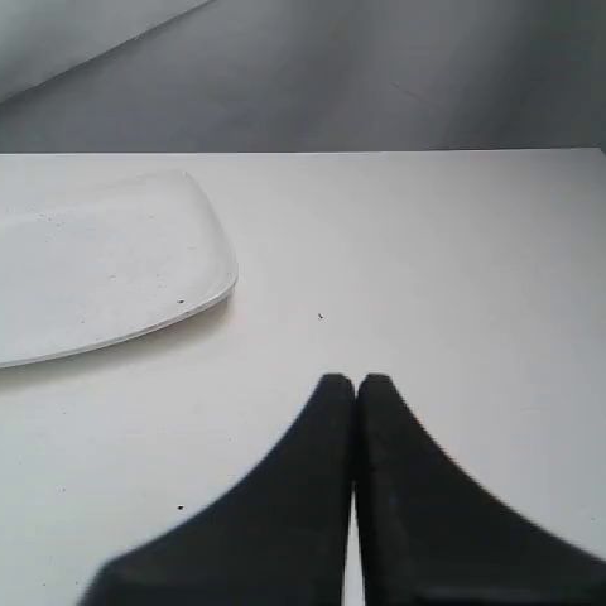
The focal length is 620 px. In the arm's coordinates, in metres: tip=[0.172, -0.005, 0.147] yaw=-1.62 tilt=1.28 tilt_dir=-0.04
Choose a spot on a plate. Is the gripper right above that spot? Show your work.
Plate: at (72, 270)
Going straight down, the gripper lands: below the picture
Gap right in the picture ~ -0.208 m
Gap up in the picture ~ 0.303 m
Picture right, in the arm's axes = (cos(yaw), sin(yaw)) = (cos(-1.62), sin(-1.62)) = (-0.049, -0.999)
Picture up, in the arm's axes = (-sin(yaw), cos(yaw)) = (0.999, -0.049)
Move = gap right * picture right + gap up * picture up = -0.208 * (-0.049, -0.999) + 0.303 * (0.999, -0.049) = (0.313, 0.193) m
New position = tip + move = (0.172, -0.005) + (0.313, 0.193) = (0.485, 0.188) m
Distance to move = sqrt(0.313**2 + 0.193**2) = 0.368 m
Lined up (within 0.02 m)? 0.368 >= 0.02, so no
